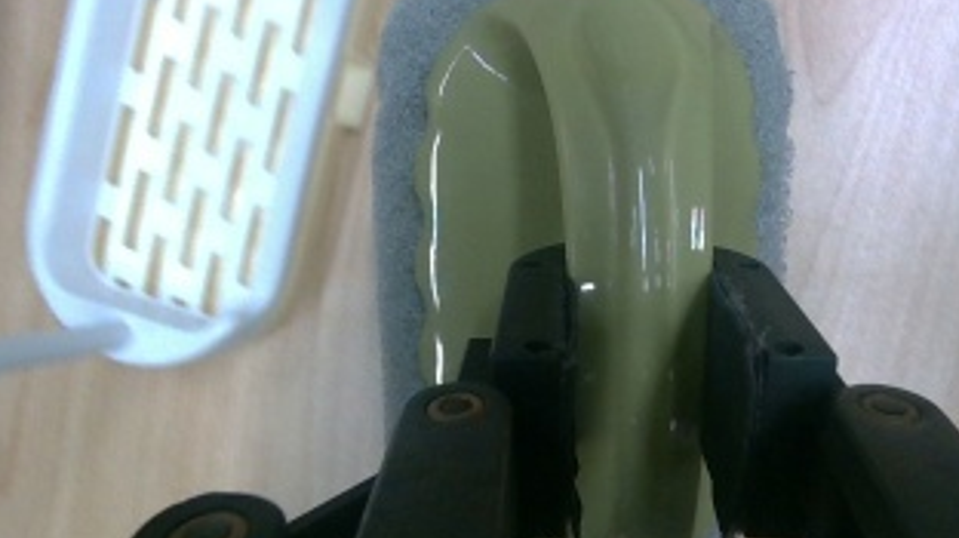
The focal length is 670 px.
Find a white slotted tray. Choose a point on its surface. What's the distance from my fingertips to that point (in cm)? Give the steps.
Where the fingertips would meet: at (628, 327), depth ~ 11.4 cm
White slotted tray: at (198, 69), depth ~ 17.6 cm
Ahead = object depth - fingertip depth = 17.6 - 11.4 = 6.2 cm
Right of the fingertips ~ -10.9 cm
Down from the fingertips ~ -6.4 cm
Distance = sqrt(ahead**2 + right**2 + down**2) = sqrt(6.2**2 + (-10.9)**2 + (-6.4)**2) = 14.1 cm
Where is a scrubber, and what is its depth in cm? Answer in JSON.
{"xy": [582, 121], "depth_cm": 9.7}
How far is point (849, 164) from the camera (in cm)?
16.9
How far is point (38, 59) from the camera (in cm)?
19.4
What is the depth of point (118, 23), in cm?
17.5
